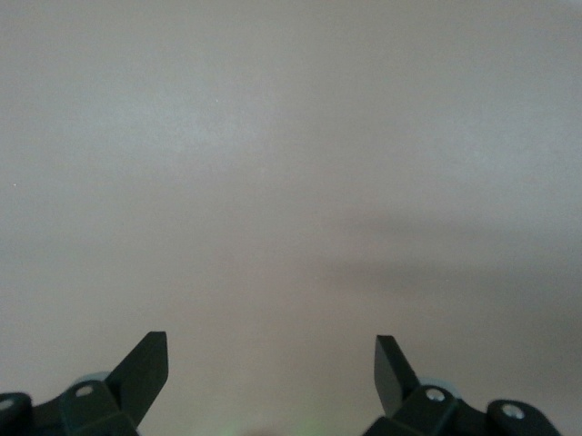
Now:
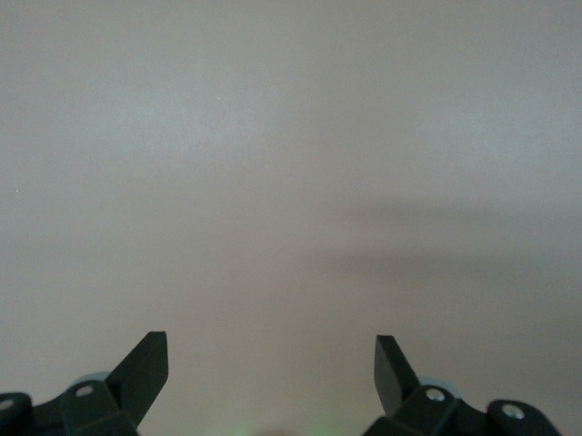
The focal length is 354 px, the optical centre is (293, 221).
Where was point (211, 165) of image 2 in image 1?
[207, 166]
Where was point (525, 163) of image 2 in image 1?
[514, 173]
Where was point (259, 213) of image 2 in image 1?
[253, 215]
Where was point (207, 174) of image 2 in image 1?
[203, 175]
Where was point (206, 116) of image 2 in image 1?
[204, 118]
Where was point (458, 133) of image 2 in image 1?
[450, 142]
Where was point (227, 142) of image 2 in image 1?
[224, 143]
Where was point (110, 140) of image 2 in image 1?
[108, 138]
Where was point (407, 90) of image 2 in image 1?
[401, 99]
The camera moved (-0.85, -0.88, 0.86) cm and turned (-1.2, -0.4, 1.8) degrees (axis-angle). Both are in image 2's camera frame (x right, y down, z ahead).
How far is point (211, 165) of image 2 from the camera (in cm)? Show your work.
Match in image 1: (207, 166)
Lens distortion: small
With the camera's turn undone = (207, 166) rotated by (1.2, 0.4, -1.8) degrees = (208, 161)
Disparity in y = 161 − 165 = -4 px, too small to triangulate
Estimated depth ≈ 59.2 cm
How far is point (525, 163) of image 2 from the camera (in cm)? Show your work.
Match in image 1: (514, 173)
Lens distortion: small
With the camera's turn undone = (514, 173) rotated by (1.2, 0.4, -1.8) degrees = (516, 158)
Disparity in x = 516 − 525 = -9 px, too small to triangulate
Estimated depth ≈ 58.7 cm
